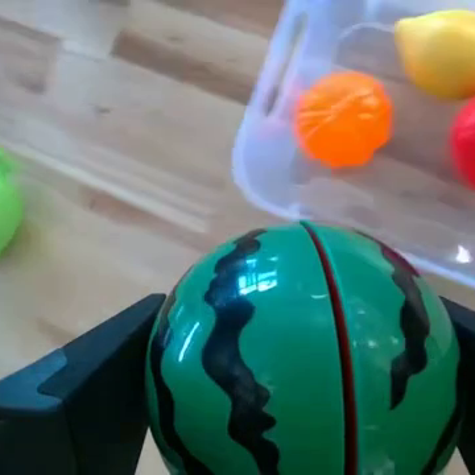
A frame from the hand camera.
> If the robot clears objects from left to right in the image, which does it pick first, the lemon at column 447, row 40 or the orange at column 345, row 107?
The orange
> Pushing the orange at column 345, row 107 from its left side in the image, would it travel toward the edge or the middle of the photo?
The edge
> Suppose the robot wants the lemon to leave its view as fast as possible. Should it rotate the camera right or left?
Left
